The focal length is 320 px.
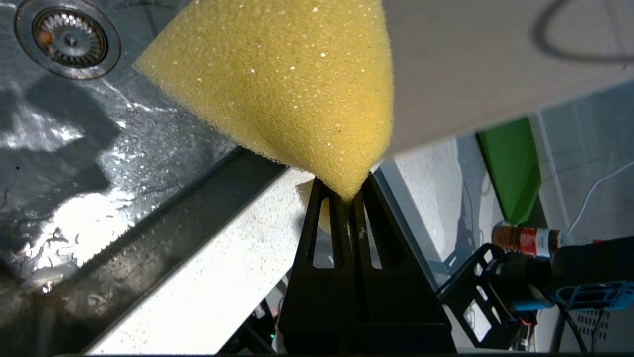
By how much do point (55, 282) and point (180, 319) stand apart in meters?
0.239

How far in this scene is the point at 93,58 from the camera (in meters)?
0.463

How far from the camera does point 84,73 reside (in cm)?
45.5

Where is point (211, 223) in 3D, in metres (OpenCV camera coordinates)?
(-0.128, 0.048, 0.391)

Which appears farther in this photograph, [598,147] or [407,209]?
[598,147]

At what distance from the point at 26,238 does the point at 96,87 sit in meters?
0.224

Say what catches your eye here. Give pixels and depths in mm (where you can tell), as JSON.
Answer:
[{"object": "yellow-green sponge", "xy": [287, 85]}, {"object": "bottle", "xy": [524, 238], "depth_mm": 727}]

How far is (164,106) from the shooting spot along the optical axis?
523 millimetres

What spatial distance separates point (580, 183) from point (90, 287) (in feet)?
4.018

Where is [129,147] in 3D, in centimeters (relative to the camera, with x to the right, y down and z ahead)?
(-28.8, -5.8, 49.0)

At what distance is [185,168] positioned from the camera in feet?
1.768

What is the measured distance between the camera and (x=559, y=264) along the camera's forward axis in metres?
0.508

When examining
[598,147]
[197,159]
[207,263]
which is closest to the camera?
[207,263]

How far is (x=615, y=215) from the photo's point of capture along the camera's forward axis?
94.3 centimetres

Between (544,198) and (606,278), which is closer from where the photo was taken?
(606,278)

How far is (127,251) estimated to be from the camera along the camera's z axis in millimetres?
476

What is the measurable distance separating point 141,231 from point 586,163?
3.714 ft

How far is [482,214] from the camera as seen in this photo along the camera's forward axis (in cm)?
75.8
